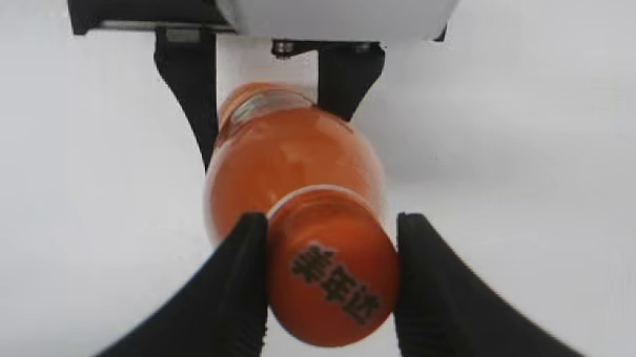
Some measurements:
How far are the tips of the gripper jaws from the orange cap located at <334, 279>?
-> 1.7 centimeters.
